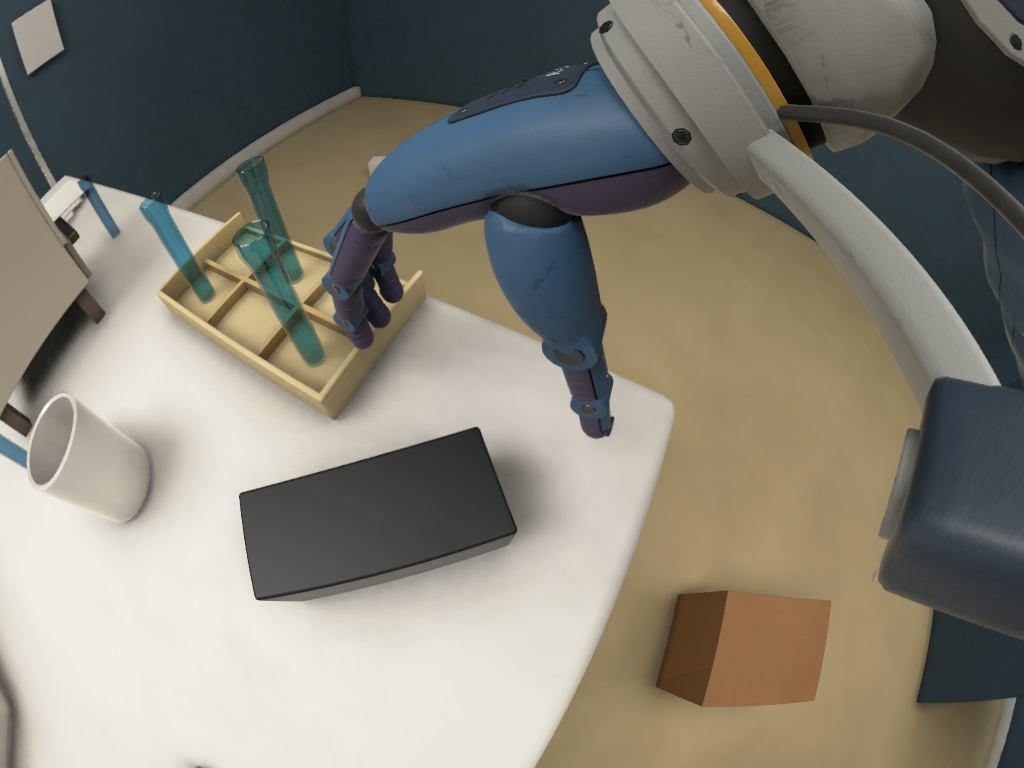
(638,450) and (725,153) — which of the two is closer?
(725,153)

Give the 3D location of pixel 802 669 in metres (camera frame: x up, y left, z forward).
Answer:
(-0.657, -0.668, 0.549)

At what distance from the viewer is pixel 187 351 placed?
0.836 ft

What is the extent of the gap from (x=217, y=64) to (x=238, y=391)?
248.3cm

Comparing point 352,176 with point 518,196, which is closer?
point 518,196

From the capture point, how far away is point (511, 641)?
0.183 m

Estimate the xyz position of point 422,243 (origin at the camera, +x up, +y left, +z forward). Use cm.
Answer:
(54.4, 34.7, 142.4)

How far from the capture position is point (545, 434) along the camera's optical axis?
0.248 m

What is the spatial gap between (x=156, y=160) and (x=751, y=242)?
3205 millimetres

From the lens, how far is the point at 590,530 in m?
0.218

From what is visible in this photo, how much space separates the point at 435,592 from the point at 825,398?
166.4cm

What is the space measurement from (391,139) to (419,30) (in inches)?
35.16

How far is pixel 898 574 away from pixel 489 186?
104mm

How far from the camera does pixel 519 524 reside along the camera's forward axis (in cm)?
21.8

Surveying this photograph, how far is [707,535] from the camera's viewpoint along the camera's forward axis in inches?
37.35

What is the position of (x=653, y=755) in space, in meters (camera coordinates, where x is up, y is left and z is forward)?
(-0.950, -0.362, 0.631)

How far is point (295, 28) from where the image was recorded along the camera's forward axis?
1476 millimetres

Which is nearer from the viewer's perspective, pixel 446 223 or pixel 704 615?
pixel 446 223

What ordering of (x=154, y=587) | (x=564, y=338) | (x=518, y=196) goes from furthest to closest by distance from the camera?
1. (x=154, y=587)
2. (x=564, y=338)
3. (x=518, y=196)

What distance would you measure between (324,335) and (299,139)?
2584 mm

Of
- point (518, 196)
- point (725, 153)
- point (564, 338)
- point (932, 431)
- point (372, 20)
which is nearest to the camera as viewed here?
point (932, 431)

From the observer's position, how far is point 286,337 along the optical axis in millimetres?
263

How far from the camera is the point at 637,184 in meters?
0.078
